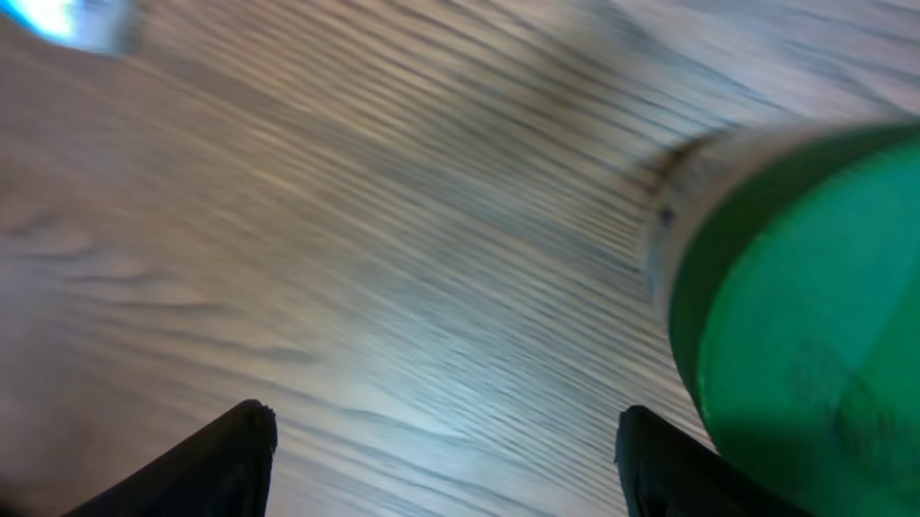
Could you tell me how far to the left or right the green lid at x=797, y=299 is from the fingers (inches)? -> 1.8 in right
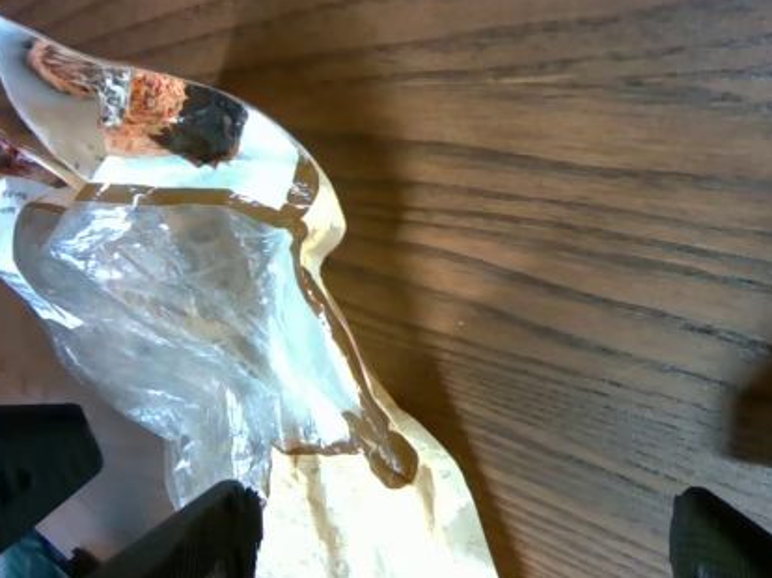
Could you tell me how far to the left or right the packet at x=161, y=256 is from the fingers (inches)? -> 2.5 in left
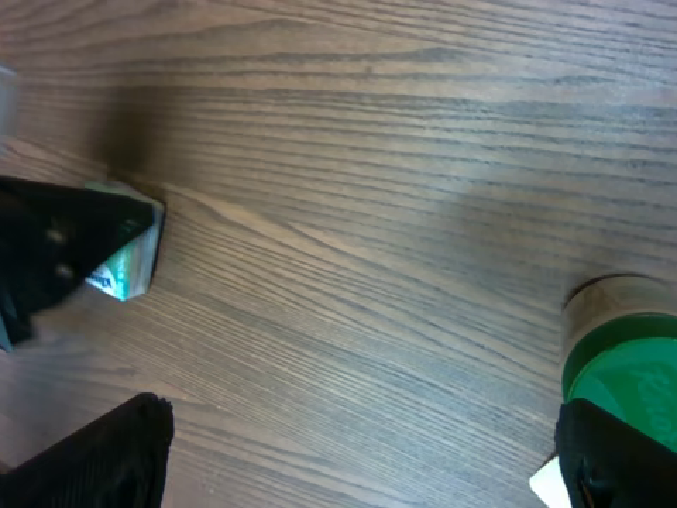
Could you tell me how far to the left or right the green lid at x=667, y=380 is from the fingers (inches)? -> 4.1 in right
